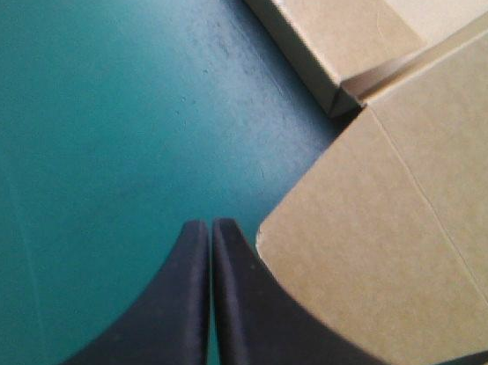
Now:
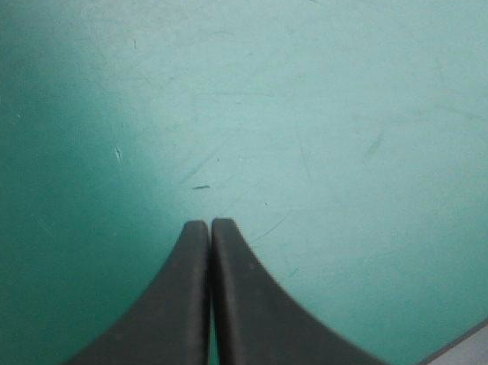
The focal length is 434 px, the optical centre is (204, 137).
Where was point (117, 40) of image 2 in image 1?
[250, 172]
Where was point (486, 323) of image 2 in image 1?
out of view
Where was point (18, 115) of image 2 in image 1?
hidden
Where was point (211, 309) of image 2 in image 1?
on the gripper
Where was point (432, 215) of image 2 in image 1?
out of view
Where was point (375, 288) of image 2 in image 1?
out of view
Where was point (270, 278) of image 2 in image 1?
on the gripper
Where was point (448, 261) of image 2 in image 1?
out of view
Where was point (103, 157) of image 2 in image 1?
hidden
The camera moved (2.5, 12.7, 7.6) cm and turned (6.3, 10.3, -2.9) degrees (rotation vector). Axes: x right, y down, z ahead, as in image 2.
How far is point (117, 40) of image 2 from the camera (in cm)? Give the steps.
Match in image 1: (250, 172)
Lens distortion: small
Corrected for the turn = (250, 172) rotated by (-6.3, -10.3, 2.9) degrees = (169, 221)
Parallax in y = 221 − 40 = 181 px
Pixels from centre = 221 − 137 = 84 px
Depth = (focal length × move down − pixels from centre × move ahead) ÷ parallax = (434 × 12.7 − 84 × 7.6) ÷ 181 = (5511.8 − 638.4) ÷ 181 = 4873.4 ÷ 181 = 26.9 cm
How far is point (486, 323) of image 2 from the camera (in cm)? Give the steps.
Match in image 1: out of view, so can't triangulate
Depth ≈ 21.9 cm
